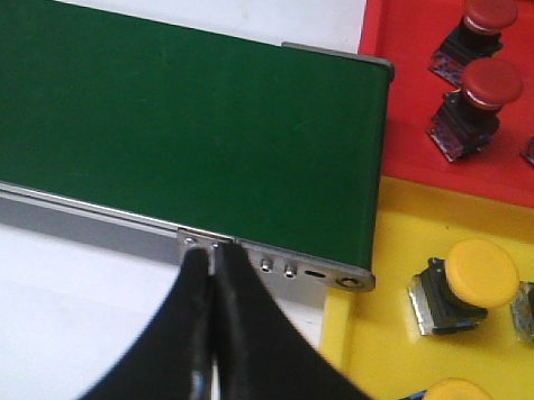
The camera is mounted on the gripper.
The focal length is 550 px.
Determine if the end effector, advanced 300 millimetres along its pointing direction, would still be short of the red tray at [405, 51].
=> Yes.
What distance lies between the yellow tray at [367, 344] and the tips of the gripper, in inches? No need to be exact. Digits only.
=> 10
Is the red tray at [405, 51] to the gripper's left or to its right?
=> right
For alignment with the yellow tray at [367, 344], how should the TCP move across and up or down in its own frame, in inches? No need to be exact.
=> 4 right; 7 down
